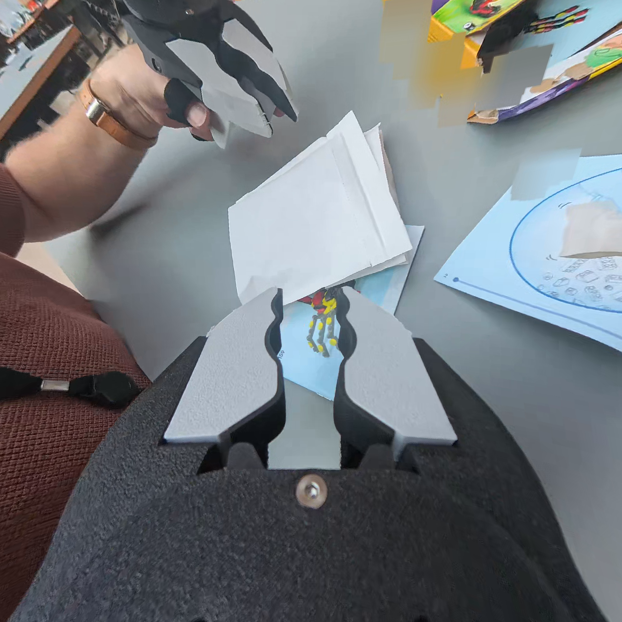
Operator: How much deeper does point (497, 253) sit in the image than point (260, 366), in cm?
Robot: 7.1 cm.
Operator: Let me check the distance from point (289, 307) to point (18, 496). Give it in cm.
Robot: 18.9 cm.
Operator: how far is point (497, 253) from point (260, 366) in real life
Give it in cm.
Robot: 15.2 cm.
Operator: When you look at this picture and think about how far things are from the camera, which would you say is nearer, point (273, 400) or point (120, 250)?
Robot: Point (273, 400).
